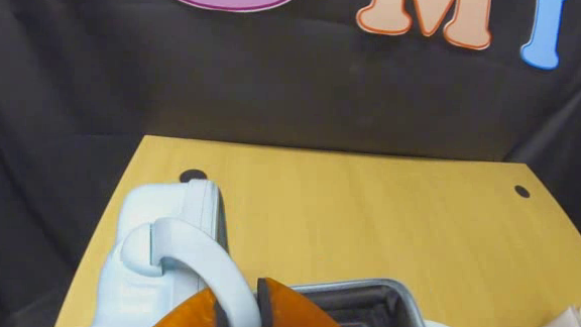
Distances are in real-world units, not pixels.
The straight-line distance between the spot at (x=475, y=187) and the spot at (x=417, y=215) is 0.235 metres.
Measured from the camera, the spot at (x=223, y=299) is 0.114 metres away.
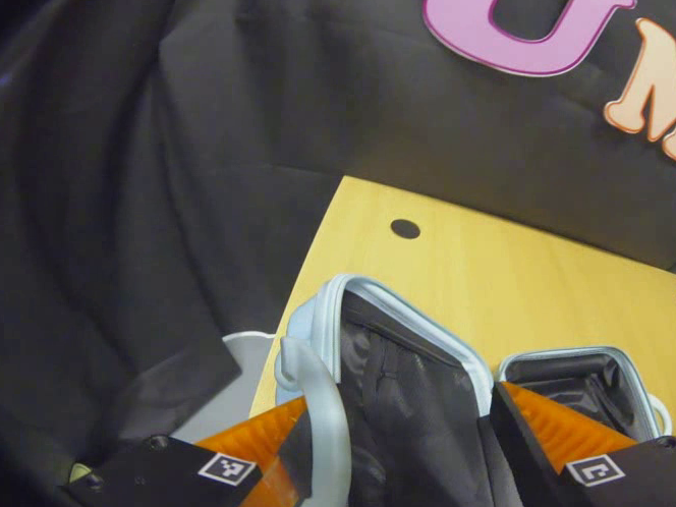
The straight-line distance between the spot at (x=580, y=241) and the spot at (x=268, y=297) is 0.865 metres.
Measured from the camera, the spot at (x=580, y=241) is 0.608 metres away.
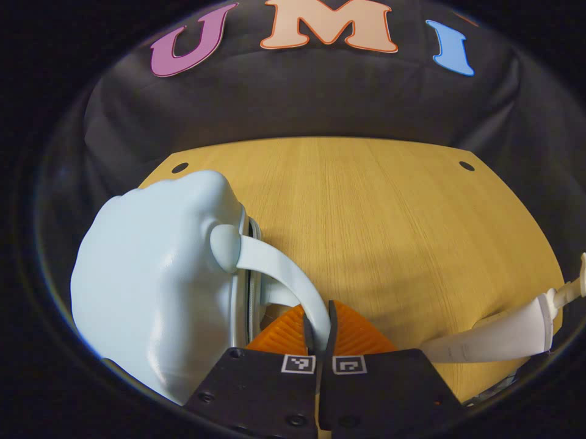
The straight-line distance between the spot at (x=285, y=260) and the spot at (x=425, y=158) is 0.503 metres.
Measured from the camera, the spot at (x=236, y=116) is 0.463 metres away.
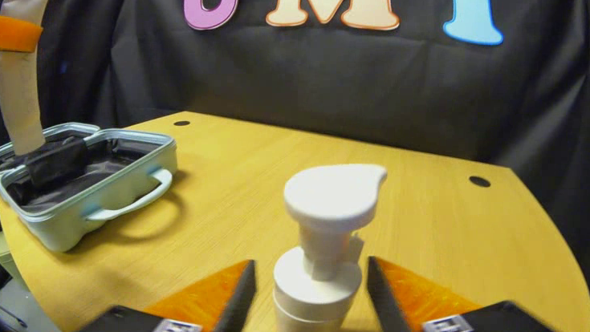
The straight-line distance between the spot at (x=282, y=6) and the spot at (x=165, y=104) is 0.653 metres.
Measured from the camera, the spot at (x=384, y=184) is 0.492 metres away.
